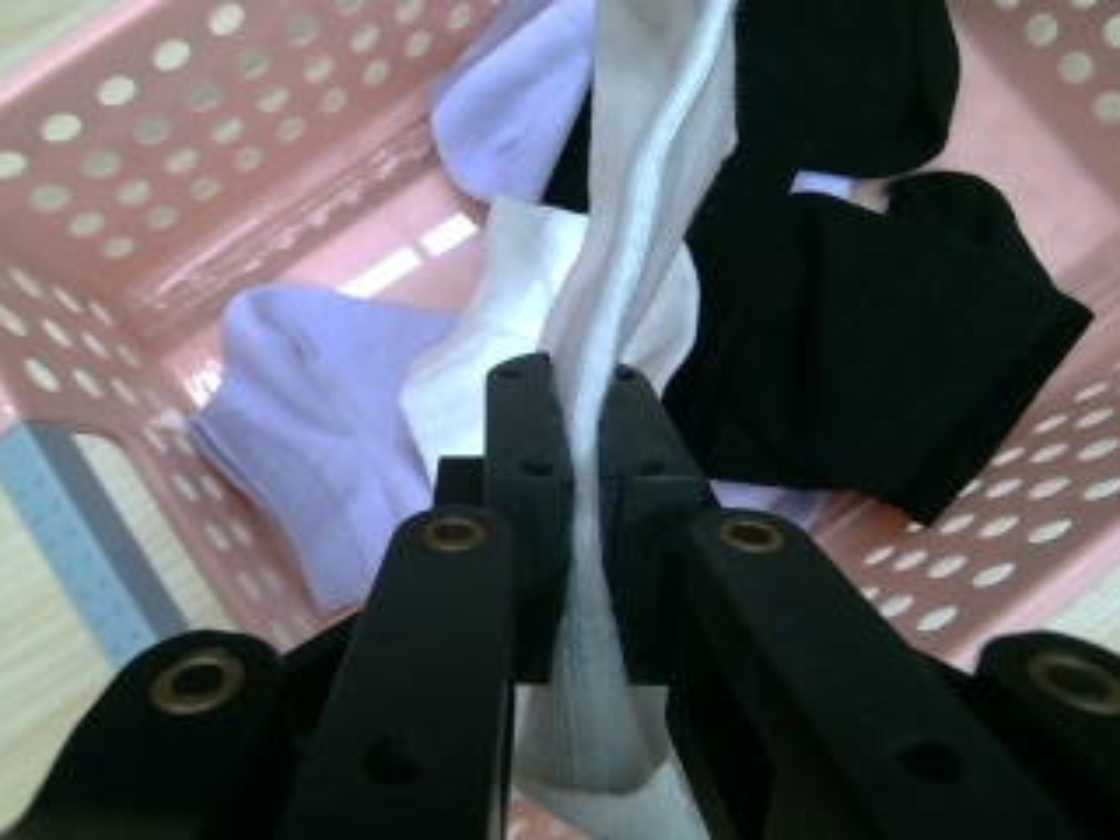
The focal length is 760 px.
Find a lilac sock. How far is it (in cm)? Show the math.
Location: (302, 435)
Edge pixels: (293, 544), (343, 296)
Apparent size = √((343 - 293)² + (544 - 296)²) = 253 px
Actual size ≈ 7.5 cm
Distance = focal length × actual size / apparent size = 760 × 7.5 / 253 = 22.5 cm
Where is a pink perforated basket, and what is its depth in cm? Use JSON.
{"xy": [194, 162], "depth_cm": 20.7}
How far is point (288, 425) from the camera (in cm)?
22.5
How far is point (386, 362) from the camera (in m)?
0.229
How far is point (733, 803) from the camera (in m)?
0.070
